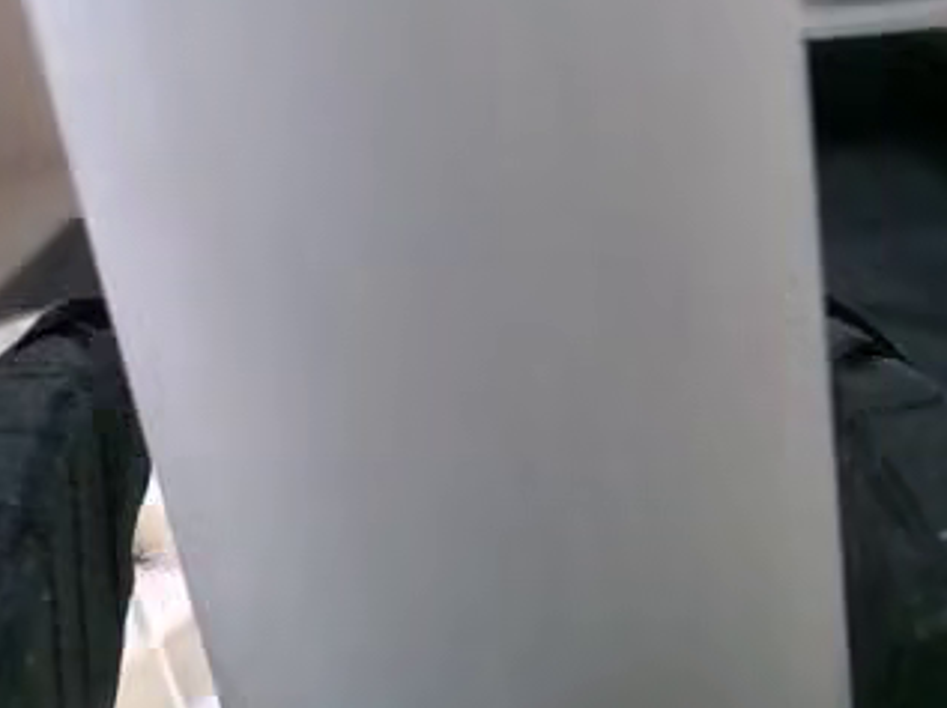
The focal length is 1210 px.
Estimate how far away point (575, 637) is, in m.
0.060
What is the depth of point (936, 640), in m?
0.061
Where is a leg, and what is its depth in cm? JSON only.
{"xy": [398, 103], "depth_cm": 5.5}
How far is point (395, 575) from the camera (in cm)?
6.1
